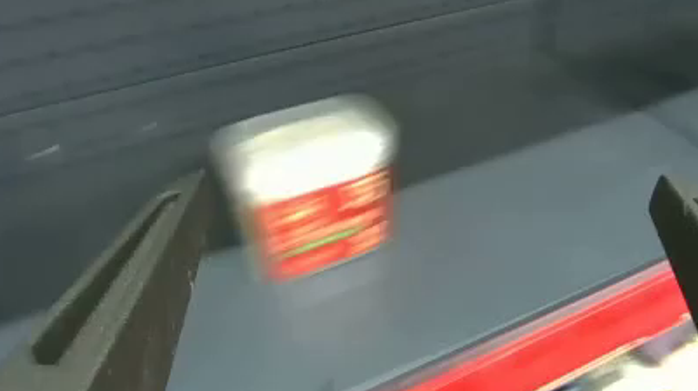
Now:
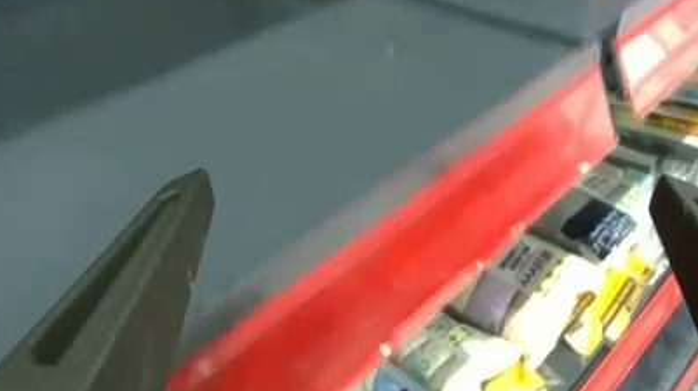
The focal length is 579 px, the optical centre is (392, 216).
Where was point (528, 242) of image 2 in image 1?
out of view
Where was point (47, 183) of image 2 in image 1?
[458, 209]
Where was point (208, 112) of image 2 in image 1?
[542, 185]
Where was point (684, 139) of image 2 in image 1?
out of view
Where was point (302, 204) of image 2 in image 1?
[604, 259]
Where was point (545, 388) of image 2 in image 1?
out of view
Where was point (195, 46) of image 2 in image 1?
[526, 132]
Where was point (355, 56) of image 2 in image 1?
[634, 166]
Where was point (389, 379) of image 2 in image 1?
hidden
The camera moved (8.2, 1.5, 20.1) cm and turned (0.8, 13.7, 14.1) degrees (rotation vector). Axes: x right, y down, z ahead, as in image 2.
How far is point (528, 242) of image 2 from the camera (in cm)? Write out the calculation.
In image 1: out of view, so can't triangulate
Estimated depth: about 66.8 cm
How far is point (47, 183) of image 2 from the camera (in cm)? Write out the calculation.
In image 1: (458, 209)
Lens distortion: small
Corrected for the turn = (458, 209) rotated by (-0.8, -13.7, -14.1) degrees = (318, 218)
Shift in x = 318 - 47 = 271 px
Pixels from centre = 318 - 392 = -74 px
Depth = (focal length * move right - pixels from centre * move ahead) / shift = (579 * 8.2 - (-74) * 20.1) / 271 = (4747.8 - (-1487.4)) / 271 = 6235.2 / 271 = 23.0 cm
